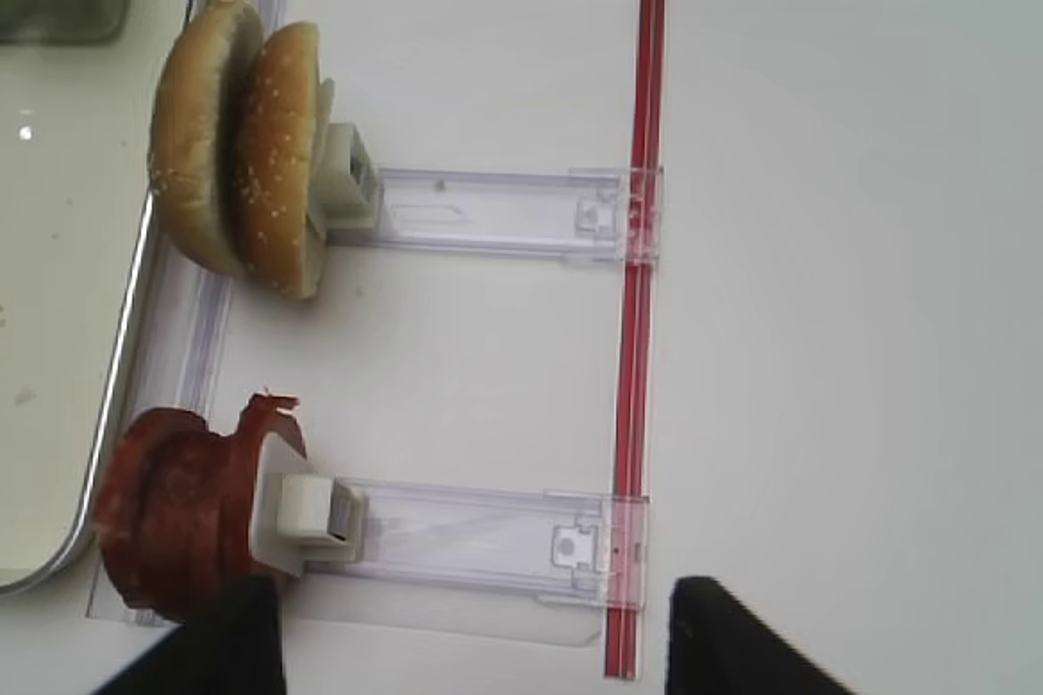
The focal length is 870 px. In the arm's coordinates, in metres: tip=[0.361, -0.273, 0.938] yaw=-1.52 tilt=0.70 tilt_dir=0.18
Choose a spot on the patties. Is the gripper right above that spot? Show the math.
Patties: at (175, 508)
Where the gripper would land: (530, 667)
Offset right in the picture ≈ -0.103 m
Offset up in the picture ≈ 0.044 m
Picture right, in the arm's axes = (cos(yaw), sin(yaw)) = (cos(-1.52), sin(-1.52)) = (0.051, -0.999)
Picture up, in the arm's axes = (-sin(yaw), cos(yaw)) = (0.999, 0.051)
Move = offset right × picture right + offset up × picture up = -0.103 × (0.051, -0.999) + 0.044 × (0.999, 0.051) = (0.039, 0.105) m
Target = tip + move = (0.361, -0.273) + (0.039, 0.105) = (0.400, -0.168) m
Length of the move = √(0.039² + 0.105²) = 0.112 m
Lined up (within 0.02 m)? 0.112 ≥ 0.02, so no
